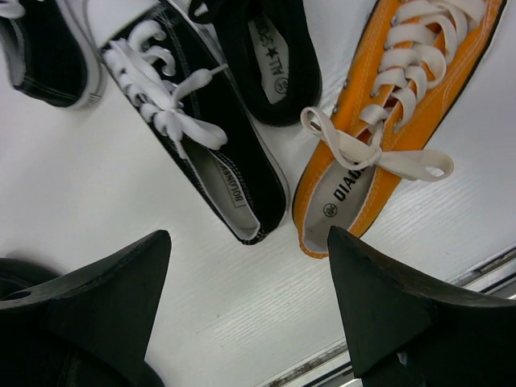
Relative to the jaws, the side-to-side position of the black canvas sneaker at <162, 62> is 0.069 m to the left.
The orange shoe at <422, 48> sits 0.161 m from the gripper's fingertips.
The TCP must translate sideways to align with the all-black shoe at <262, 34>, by 0.008 m to the right.
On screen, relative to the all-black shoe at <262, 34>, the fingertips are lower.
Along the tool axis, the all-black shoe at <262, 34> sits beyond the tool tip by 0.179 m.
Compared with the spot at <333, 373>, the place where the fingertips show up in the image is higher.
